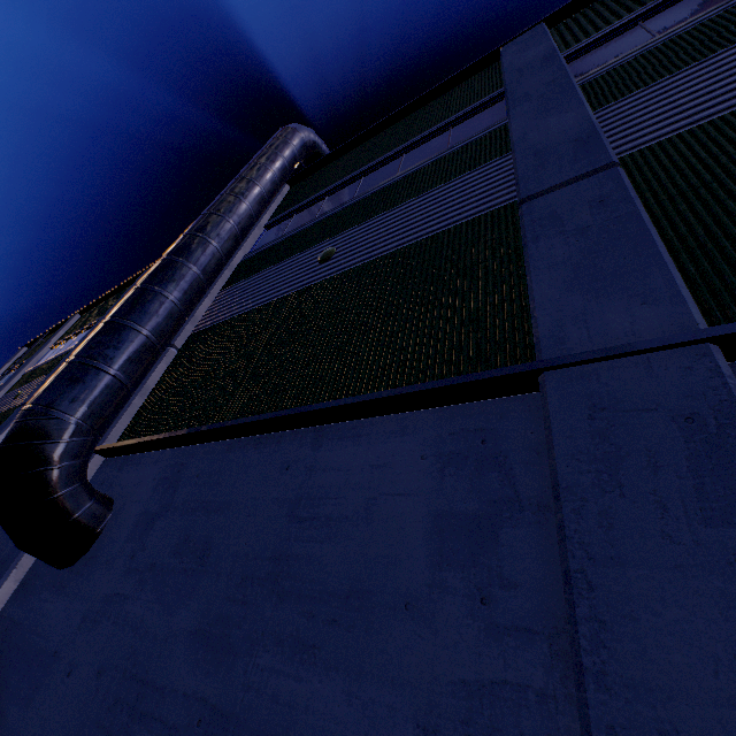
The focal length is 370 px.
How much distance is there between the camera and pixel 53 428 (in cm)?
469

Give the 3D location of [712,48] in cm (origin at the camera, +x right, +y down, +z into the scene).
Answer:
(419, -388, 448)

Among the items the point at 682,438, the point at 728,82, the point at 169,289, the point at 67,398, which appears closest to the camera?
the point at 682,438

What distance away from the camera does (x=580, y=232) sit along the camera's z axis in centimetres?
336

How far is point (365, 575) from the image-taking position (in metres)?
2.62

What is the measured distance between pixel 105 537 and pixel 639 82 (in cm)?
920

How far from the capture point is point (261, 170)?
30.1ft

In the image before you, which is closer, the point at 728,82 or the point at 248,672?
the point at 248,672

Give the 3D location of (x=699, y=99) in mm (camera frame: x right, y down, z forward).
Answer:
(3603, -2916, 3996)

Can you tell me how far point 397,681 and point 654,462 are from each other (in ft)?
6.20

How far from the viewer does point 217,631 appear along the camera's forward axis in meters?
2.97

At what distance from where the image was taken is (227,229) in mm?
7758

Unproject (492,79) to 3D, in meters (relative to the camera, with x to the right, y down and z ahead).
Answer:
(2.80, -6.46, 8.25)

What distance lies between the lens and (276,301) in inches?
265

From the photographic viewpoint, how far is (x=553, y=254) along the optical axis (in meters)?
3.36

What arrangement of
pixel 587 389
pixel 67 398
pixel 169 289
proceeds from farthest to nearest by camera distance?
1. pixel 169 289
2. pixel 67 398
3. pixel 587 389

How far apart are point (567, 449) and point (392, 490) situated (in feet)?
4.36

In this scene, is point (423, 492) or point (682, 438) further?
point (423, 492)

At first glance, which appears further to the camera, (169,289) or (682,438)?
(169,289)

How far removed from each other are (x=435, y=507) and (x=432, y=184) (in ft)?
18.4

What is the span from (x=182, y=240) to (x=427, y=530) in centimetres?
708

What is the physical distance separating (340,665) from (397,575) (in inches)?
24.6

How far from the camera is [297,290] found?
655 cm
